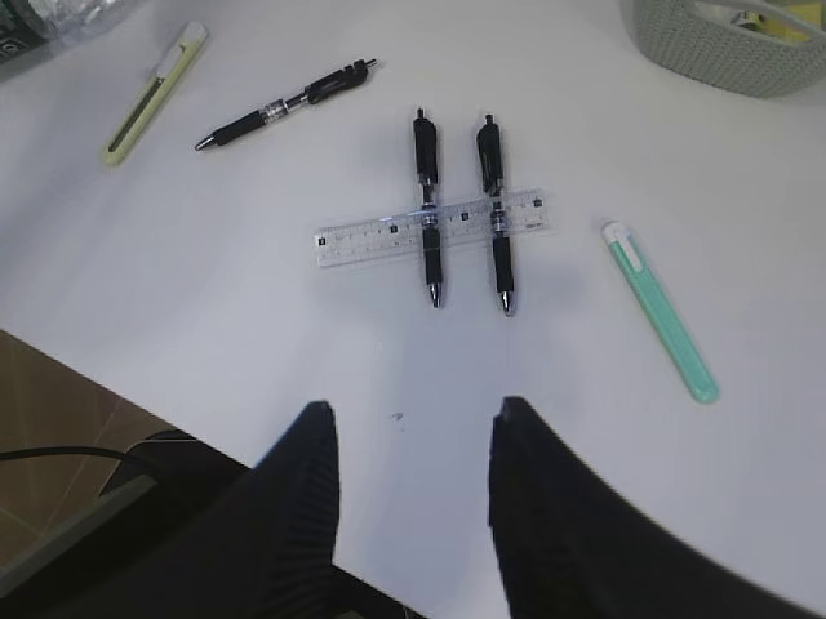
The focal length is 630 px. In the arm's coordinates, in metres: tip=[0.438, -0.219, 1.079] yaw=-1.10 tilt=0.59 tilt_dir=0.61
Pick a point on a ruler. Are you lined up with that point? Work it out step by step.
Ruler: at (395, 236)
Where the gripper would land: (444, 396)
Gap right in the image ≈ -0.032 m
Gap up in the image ≈ 0.108 m
Image right, in the arm's axes = (cos(yaw), sin(yaw)) = (cos(-1.10), sin(-1.10)) = (0.454, -0.891)
Image up, in the arm's axes = (-sin(yaw), cos(yaw)) = (0.891, 0.454)
Move = gap right · image right + gap up · image up = -0.032 · (0.454, -0.891) + 0.108 · (0.891, 0.454) = (0.082, 0.078) m
Goal = tip + move = (0.438, -0.219) + (0.082, 0.078) = (0.520, -0.141) m
Length of the move = √(0.082² + 0.078²) = 0.113 m
Lined up (within 0.02 m)? 0.113 ≥ 0.02, so no
